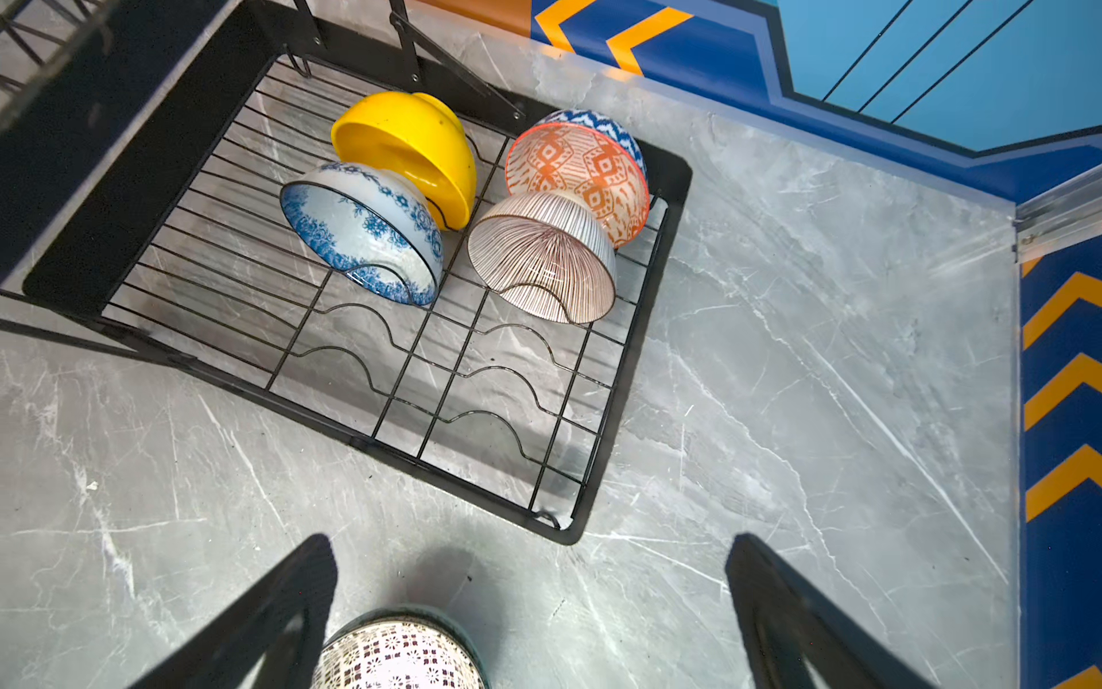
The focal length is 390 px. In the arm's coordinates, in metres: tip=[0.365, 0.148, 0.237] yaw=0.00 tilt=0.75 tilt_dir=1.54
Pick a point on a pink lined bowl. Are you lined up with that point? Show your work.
Pink lined bowl: at (543, 256)
Spot straight below the gripper: (525, 484)
Gap right in the picture ≈ 0.013 m
Gap up in the picture ≈ 0.173 m
Picture right, in the arm's axes = (cos(yaw), sin(yaw)) = (cos(0.00), sin(0.00)) = (1.000, 0.000)
Picture up, in the arm's axes = (-sin(yaw), cos(yaw)) = (0.000, 1.000)
Move = gap right * picture right + gap up * picture up = 0.013 * (1.000, 0.000) + 0.173 * (0.000, 1.000) = (0.013, 0.173) m
Target = tip + move = (0.365, 0.148) + (0.013, 0.173) = (0.378, 0.321) m
Length of the move = sqrt(0.013^2 + 0.173^2) = 0.173 m
Lined up (within 0.02 m)? 0.173 >= 0.02, so no
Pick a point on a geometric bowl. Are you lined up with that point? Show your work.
Geometric bowl: at (399, 656)
Spot straight below the gripper: (525, 484)
Gap right in the picture ≈ -0.071 m
Gap up in the picture ≈ -0.081 m
Picture right, in the arm's axes = (cos(yaw), sin(yaw)) = (cos(0.00), sin(0.00)) = (1.000, 0.000)
Picture up, in the arm's axes = (-sin(yaw), cos(yaw)) = (0.000, 1.000)
Move = gap right * picture right + gap up * picture up = -0.071 * (1.000, 0.000) + (-0.081) * (0.000, 1.000) = (-0.071, -0.081) m
Target = tip + move = (0.365, 0.148) + (-0.071, -0.081) = (0.294, 0.067) m
Length of the move = sqrt((-0.071)^2 + (-0.081)^2) = 0.108 m
Lined up (within 0.02 m)? 0.108 >= 0.02, so no
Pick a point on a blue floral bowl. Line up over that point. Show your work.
Blue floral bowl: at (363, 233)
Spot straight below the gripper: (525, 484)
Gap right in the picture ≈ -0.137 m
Gap up in the picture ≈ 0.188 m
Picture right, in the arm's axes = (cos(yaw), sin(yaw)) = (cos(0.00), sin(0.00)) = (1.000, 0.000)
Picture up, in the arm's axes = (-sin(yaw), cos(yaw)) = (0.000, 1.000)
Move = gap right * picture right + gap up * picture up = -0.137 * (1.000, 0.000) + 0.188 * (0.000, 1.000) = (-0.137, 0.188) m
Target = tip + move = (0.365, 0.148) + (-0.137, 0.188) = (0.228, 0.336) m
Length of the move = sqrt((-0.137)^2 + 0.188^2) = 0.233 m
Lined up already (within 0.02 m)? 0.233 >= 0.02, so no
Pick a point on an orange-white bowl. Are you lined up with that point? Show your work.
Orange-white bowl: at (584, 173)
Spot straight below the gripper: (525, 484)
Gap right in the picture ≈ 0.050 m
Gap up in the picture ≈ 0.244 m
Picture right, in the arm's axes = (cos(yaw), sin(yaw)) = (cos(0.00), sin(0.00)) = (1.000, 0.000)
Picture up, in the arm's axes = (-sin(yaw), cos(yaw)) = (0.000, 1.000)
Move = gap right * picture right + gap up * picture up = 0.050 * (1.000, 0.000) + 0.244 * (0.000, 1.000) = (0.050, 0.244) m
Target = tip + move = (0.365, 0.148) + (0.050, 0.244) = (0.415, 0.392) m
Length of the move = sqrt(0.050^2 + 0.244^2) = 0.249 m
Lined up (within 0.02 m)? 0.249 >= 0.02, so no
